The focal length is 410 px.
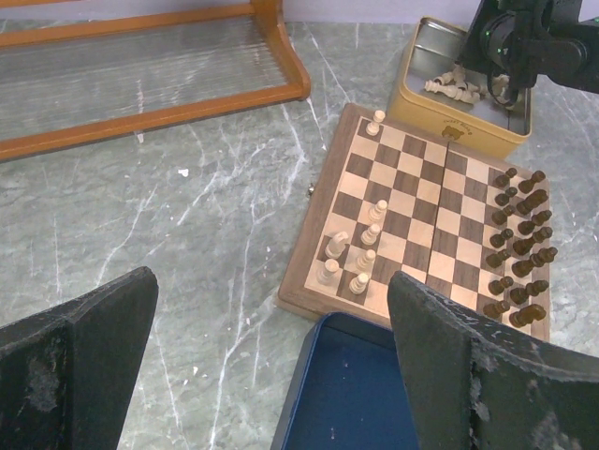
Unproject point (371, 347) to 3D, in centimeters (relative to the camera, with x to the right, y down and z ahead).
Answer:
(7.2, 12.4, 41.2)

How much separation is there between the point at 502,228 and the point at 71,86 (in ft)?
1.824

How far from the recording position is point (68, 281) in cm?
38.6

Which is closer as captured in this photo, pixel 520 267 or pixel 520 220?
pixel 520 267

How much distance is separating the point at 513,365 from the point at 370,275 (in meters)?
0.360

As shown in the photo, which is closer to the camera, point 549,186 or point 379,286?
point 379,286

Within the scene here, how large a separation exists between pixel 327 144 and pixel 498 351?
0.472 metres

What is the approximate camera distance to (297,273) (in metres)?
0.411

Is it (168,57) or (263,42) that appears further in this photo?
(263,42)

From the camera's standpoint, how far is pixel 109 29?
1.776 feet

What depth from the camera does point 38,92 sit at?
0.479 meters

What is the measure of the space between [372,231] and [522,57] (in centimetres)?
24.7

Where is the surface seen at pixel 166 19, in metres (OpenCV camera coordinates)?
(-0.191, -0.293, 0.568)

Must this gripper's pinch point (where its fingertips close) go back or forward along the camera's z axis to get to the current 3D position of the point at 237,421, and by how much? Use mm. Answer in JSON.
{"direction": "forward", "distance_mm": 211}

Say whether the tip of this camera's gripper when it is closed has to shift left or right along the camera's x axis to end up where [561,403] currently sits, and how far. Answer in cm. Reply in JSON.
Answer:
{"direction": "right", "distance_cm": 4.7}

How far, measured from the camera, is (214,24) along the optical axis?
0.594m

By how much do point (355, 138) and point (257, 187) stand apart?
140mm

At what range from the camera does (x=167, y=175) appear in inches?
18.24

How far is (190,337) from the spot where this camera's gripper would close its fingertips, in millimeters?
270

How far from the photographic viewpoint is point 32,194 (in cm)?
42.0

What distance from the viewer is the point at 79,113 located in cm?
47.7

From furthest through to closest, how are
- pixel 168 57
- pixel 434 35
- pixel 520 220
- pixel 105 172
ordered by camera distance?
pixel 434 35 > pixel 168 57 > pixel 520 220 > pixel 105 172

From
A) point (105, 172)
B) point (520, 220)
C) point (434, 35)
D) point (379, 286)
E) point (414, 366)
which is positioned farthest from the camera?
point (434, 35)

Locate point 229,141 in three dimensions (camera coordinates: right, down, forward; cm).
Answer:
(-8.8, -10.5, 50.4)

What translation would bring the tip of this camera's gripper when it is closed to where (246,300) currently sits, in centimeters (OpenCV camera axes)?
(-4.4, 5.9, 26.4)

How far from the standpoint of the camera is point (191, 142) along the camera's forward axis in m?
0.491

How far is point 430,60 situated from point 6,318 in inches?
25.97
